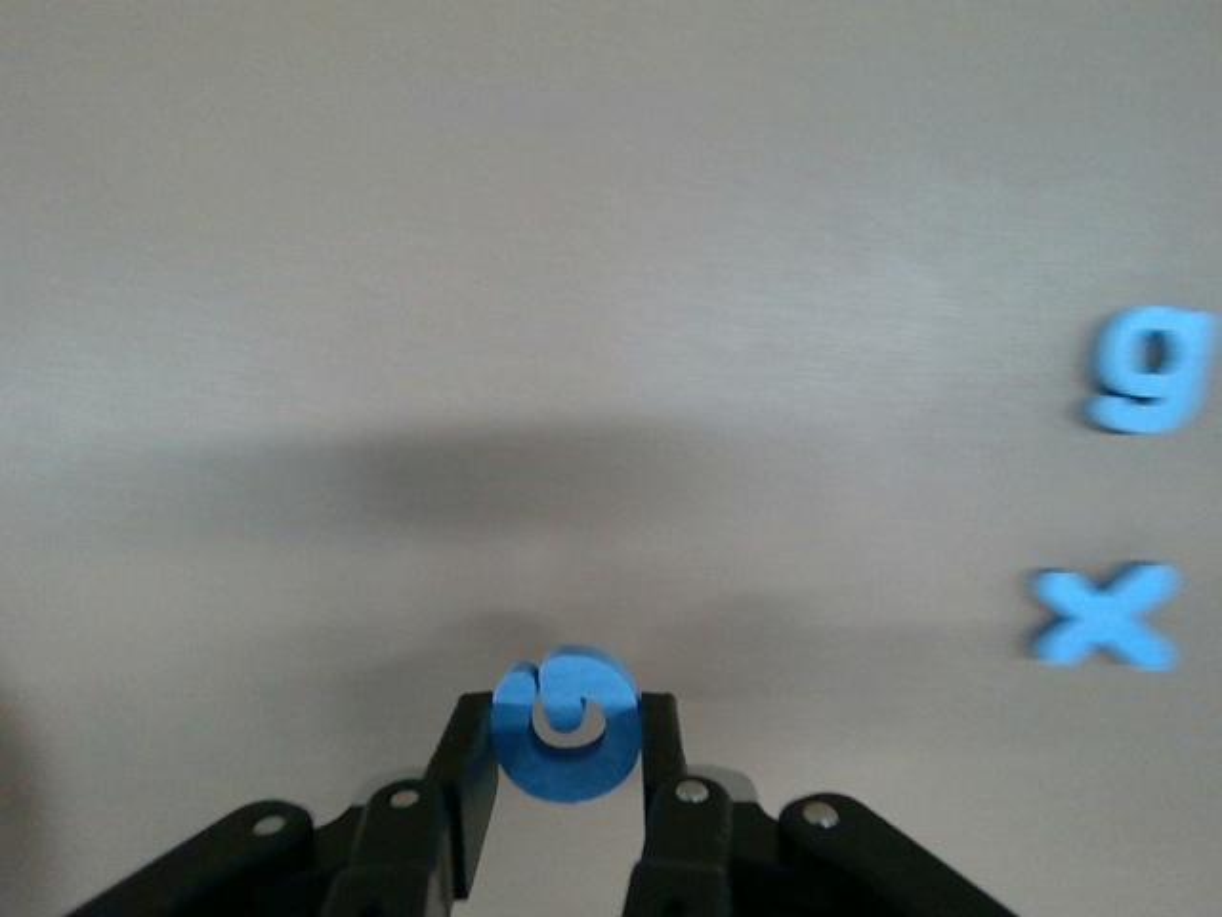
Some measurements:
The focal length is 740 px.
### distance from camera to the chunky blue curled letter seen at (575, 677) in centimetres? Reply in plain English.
It's roughly 14.9 centimetres from the lens.

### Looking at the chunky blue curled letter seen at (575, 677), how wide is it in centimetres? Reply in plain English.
Roughly 3.0 centimetres.

